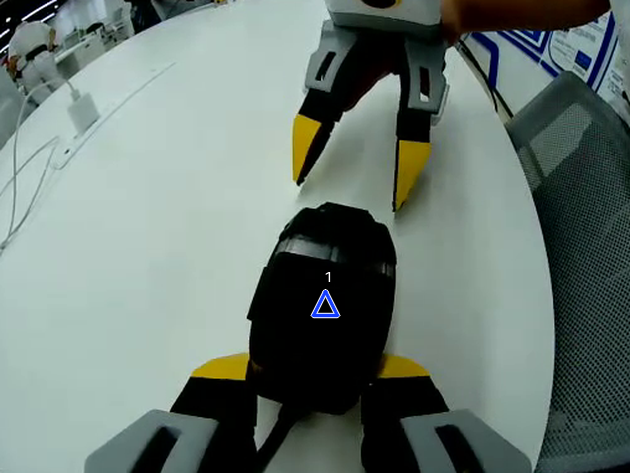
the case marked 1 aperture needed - 1.8 in.
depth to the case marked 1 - 3.1 in.
